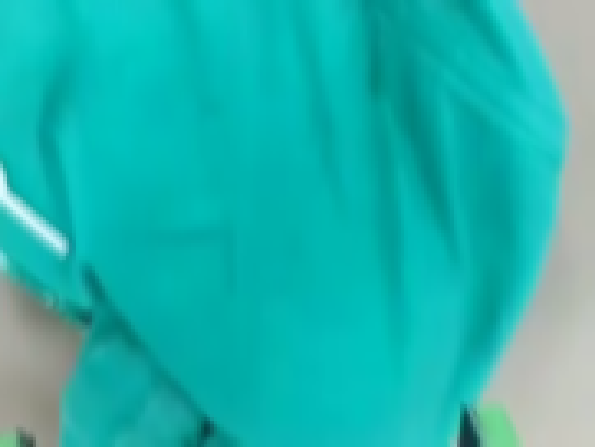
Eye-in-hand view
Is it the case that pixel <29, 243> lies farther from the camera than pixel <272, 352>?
no
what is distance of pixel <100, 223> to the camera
15.1 centimeters
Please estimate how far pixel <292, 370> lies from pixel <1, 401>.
13.5 centimeters
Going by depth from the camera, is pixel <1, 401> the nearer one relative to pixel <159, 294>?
no
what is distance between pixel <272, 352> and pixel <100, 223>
5.4 centimeters
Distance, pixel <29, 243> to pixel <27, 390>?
13.0 centimeters
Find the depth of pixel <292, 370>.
18.2 centimeters
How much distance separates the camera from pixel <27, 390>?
25.7 centimeters
